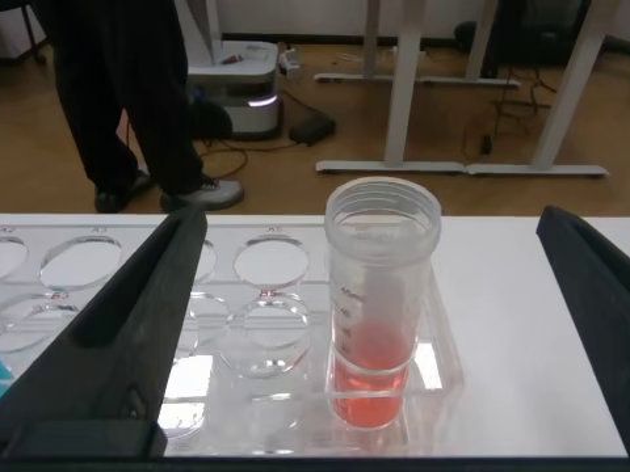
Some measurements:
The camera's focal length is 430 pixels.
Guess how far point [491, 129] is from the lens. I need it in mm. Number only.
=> 1955
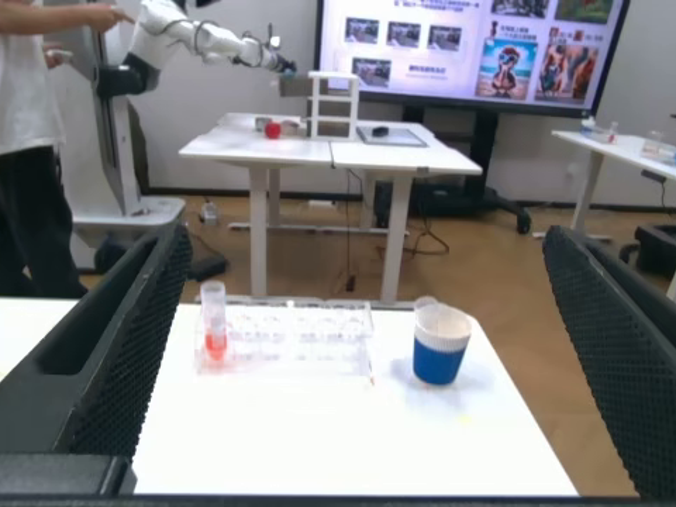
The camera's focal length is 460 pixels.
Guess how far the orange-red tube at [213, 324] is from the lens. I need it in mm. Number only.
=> 591
